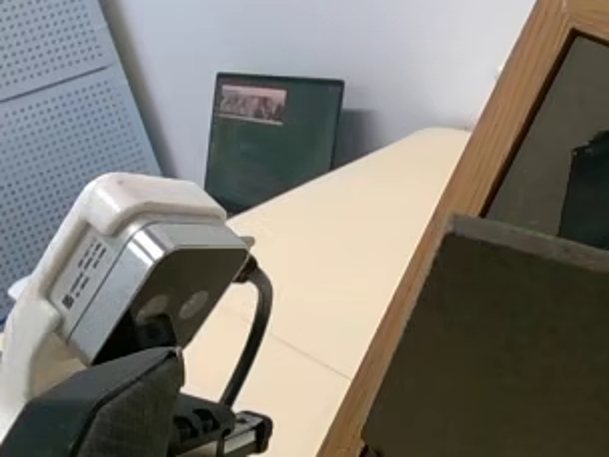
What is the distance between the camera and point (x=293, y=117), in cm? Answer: 96
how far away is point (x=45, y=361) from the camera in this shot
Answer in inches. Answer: 7
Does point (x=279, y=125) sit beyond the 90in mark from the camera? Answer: Nope
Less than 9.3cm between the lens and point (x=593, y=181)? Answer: Nope
